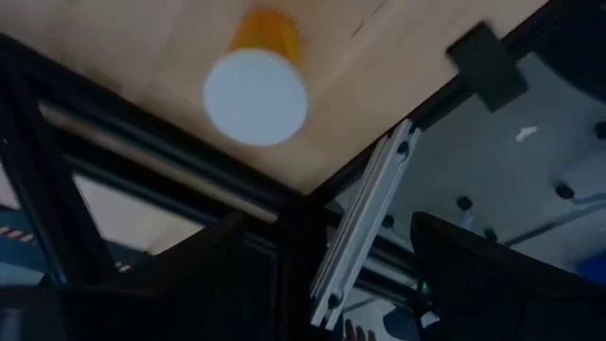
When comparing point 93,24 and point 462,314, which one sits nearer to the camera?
point 462,314

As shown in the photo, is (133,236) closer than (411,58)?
No

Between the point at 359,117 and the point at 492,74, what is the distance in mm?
86

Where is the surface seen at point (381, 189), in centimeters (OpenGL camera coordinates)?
(5.4, -1.2, -21.6)

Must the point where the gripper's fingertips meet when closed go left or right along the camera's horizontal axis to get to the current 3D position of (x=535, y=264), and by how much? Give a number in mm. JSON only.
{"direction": "right", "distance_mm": 41}

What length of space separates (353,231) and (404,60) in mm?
116

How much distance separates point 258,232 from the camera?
0.927ft

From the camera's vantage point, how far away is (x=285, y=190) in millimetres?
268

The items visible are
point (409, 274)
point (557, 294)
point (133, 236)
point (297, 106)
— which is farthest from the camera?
point (409, 274)

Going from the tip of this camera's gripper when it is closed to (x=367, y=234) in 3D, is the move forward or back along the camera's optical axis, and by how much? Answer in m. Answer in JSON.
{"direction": "forward", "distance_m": 0.105}

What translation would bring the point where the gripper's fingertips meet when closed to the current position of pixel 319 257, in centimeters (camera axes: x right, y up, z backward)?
(0.1, -4.8, -13.4)

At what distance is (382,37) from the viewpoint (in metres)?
0.180

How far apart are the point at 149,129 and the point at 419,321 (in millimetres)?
369

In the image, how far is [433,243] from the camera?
92 millimetres

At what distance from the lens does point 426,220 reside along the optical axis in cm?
9.7

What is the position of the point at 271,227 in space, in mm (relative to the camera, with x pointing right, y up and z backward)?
(-32, -51, -288)

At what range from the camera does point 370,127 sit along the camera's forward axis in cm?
22.7

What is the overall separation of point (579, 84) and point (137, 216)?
37.1cm

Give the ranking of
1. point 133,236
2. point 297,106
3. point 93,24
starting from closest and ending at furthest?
point 297,106 → point 93,24 → point 133,236

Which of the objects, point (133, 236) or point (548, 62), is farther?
point (133, 236)

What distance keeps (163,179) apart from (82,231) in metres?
0.102

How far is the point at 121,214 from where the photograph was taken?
0.294 m

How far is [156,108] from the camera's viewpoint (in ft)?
0.695

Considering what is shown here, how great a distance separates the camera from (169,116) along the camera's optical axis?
217 mm

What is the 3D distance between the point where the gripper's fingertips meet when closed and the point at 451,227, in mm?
39

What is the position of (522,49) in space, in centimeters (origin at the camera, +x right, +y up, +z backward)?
(13.1, 7.5, -18.3)

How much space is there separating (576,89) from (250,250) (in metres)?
0.275
